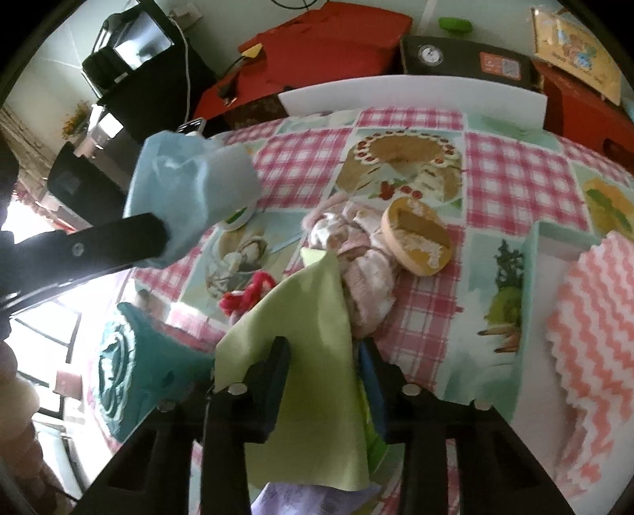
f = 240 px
**Question:** Q: distance between pixel [515, 227] and pixel [172, 225] in centimetres? Return JSON.
**Answer:** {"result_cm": 21}

**Question:** does pixel [400, 437] sit closer to the lens than pixel [224, 209] does
Return JSON.
**Answer:** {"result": true}

**Question:** I'd like the distance from the camera to pixel [515, 227]. I need it in centimetres. Return JSON.
**Answer:** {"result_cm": 13}

**Question:** How far off is pixel [494, 200] from whoever took this picture in centimetres? Return JSON.
**Answer:** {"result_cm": 15}

**Question:** Please verify whether the lens is less than 9.4 cm from pixel [489, 227]. Return JSON.
**Answer:** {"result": false}

